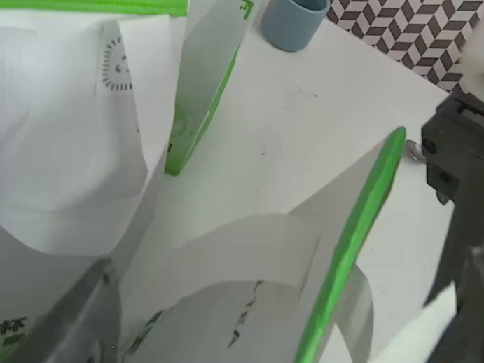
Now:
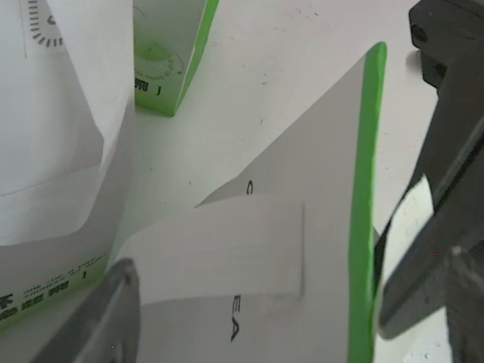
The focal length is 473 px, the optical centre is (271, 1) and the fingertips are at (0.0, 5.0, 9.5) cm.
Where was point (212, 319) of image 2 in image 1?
[217, 329]
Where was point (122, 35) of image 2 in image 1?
[170, 88]
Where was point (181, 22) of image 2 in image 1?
[200, 86]
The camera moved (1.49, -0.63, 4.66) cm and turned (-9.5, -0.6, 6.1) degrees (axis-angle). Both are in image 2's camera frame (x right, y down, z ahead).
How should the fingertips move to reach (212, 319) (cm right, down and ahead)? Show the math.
Same point in image 1: (217, 329)
Lens distortion: small
With the camera's turn undone = (217, 329) rotated by (9.5, 0.6, -6.1) degrees = (255, 227)
Shift in y = 227 - 319 = -92 px
Pixels from centre = 227 - 1 = 226 px
Depth = (focal length * move down - pixels from centre * move ahead) / shift = (473 * (-0.63) - 226 * 4.66) / (-92) = (-297.99 - 1053.16) / (-92) = -1351.15 / (-92) = 14.7 cm
Right of the camera: about -1.9 cm
Down from the camera: about 9.3 cm
From the fingertips = (right, down, depth) - fingertips = (-1.9, 9.3, 14.7) - (0.0, 5.0, 9.5) = (-1.9, 4.3, 5.2) cm
Between the fingers? no
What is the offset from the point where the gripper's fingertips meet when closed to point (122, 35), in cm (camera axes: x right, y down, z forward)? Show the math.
Same point in image 1: (170, 88)
Lens distortion: small
With the camera's turn undone = (170, 88) rotated by (9.5, 0.6, -6.1) degrees = (182, 18)
Shift in x = 182 - 122 = 60 px
Pixels from centre = 182 - 271 = -89 px
Depth = (focal length * move right - pixels from centre * move ahead) / shift = (473 * 1.49 - (-89) * 4.66) / 60 = (704.77 - (-414.74)) / 60 = 1119.51 / 60 = 18.7 cm
Right of the camera = (x - centre x) * depth / focal length = (122 - 271) * 18.7 / 473 = -5.9 cm
Down from the camera = (y - centre y) * depth / focal length = (35 - 1) * 18.7 / 473 = 1.3 cm
From the fingertips = (right, down, depth) - fingertips = (-5.9, 1.3, 18.7) - (0.0, 5.0, 9.5) = (-5.9, -3.7, 9.2) cm
Between the fingers? no
